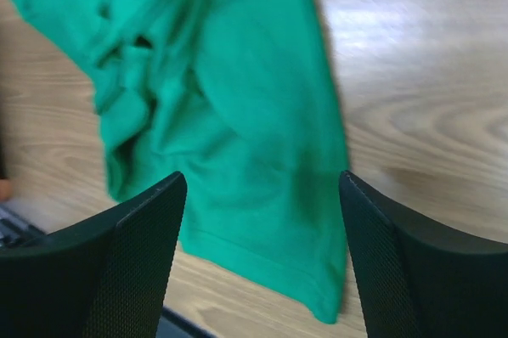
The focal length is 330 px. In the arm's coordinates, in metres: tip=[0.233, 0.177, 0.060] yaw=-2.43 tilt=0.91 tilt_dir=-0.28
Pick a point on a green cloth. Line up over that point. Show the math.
Green cloth: pixel (191, 30)
Spot straight below the gripper: (303, 163)
Error right in the picture: about -0.068 m
Error up in the picture: about 0.074 m
Picture right, in the arm's axes = (cos(yaw), sin(yaw)) = (cos(-2.43), sin(-2.43)) = (-0.757, -0.653)
Picture up, in the arm's axes = (-sin(yaw), cos(yaw)) = (0.653, -0.757)
Move = error right * picture right + error up * picture up = -0.068 * (-0.757, -0.653) + 0.074 * (0.653, -0.757) = (0.100, -0.012) m
Goal = tip + move = (0.233, 0.177) + (0.100, -0.012) = (0.333, 0.165) m
Length of the move = sqrt(0.100^2 + (-0.012)^2) = 0.101 m
Already lined up (within 0.02 m)? 0.101 >= 0.02, so no
